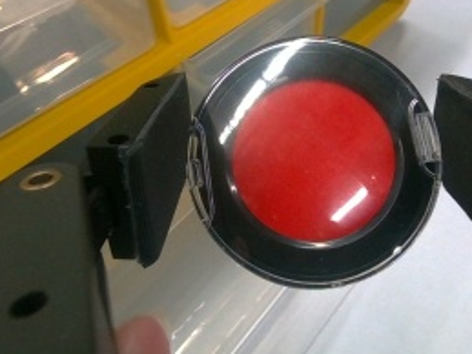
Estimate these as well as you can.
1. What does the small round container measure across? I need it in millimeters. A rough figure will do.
Approximately 56 millimetres.
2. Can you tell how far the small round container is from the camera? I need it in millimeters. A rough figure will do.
Approximately 91 millimetres.
